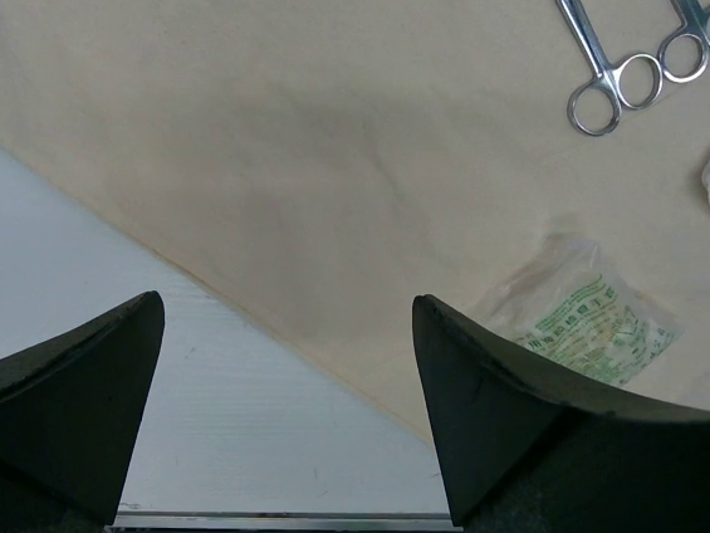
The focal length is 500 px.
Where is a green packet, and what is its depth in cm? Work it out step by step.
Location: (591, 317)
Edge pixels: (523, 268), (633, 376)
Size in the image = √((633 − 523)² + (376 − 268)²) = 154 px
Real size ≈ 9.6 cm
Depth = focal length × real size / size in the image = 500 × 9.6 / 154 = 31.2 cm
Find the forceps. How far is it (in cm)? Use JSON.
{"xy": [591, 53], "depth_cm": 27.0}
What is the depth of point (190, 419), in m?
0.325
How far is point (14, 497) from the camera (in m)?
0.075
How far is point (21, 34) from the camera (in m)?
0.251
